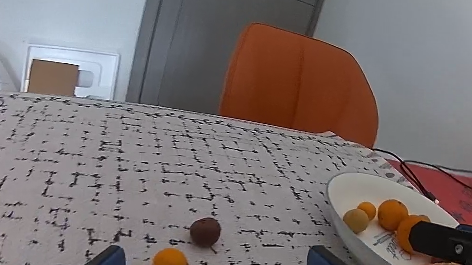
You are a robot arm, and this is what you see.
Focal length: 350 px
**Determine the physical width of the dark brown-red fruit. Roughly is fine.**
approximately 24 millimeters

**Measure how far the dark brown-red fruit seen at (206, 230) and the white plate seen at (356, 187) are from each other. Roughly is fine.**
approximately 214 millimeters

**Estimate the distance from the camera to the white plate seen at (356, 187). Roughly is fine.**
approximately 399 millimeters

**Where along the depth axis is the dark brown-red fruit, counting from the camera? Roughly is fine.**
approximately 278 millimeters

